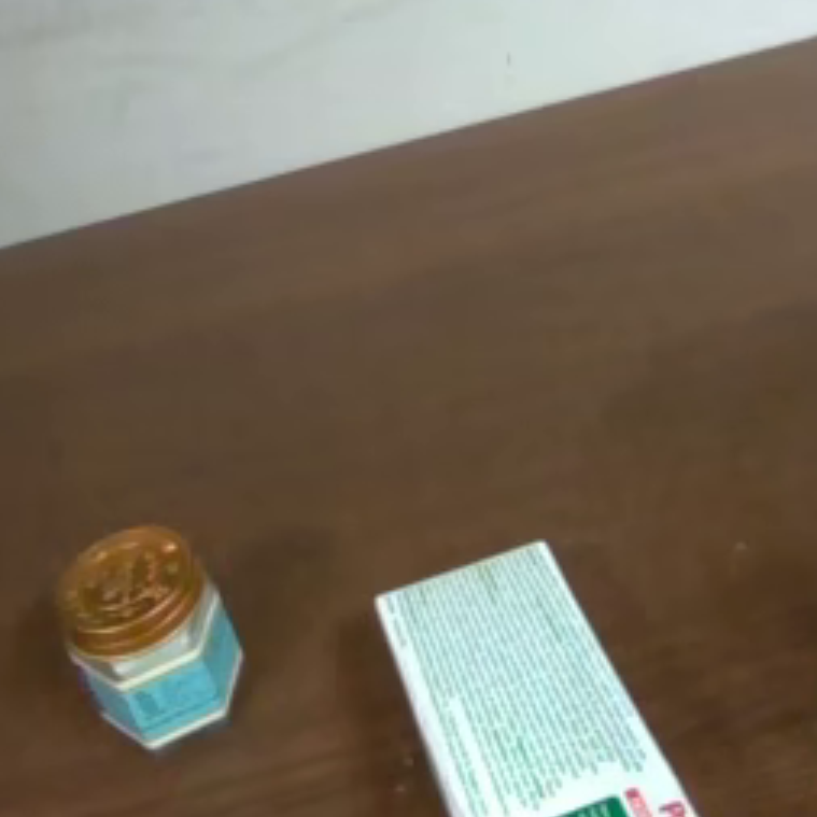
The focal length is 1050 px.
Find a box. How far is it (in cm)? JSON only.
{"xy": [569, 805], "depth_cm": 22.2}
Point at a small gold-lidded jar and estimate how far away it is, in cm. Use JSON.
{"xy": [137, 602], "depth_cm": 28.1}
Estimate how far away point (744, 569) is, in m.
0.304
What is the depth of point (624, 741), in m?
0.232
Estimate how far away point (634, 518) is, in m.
0.331
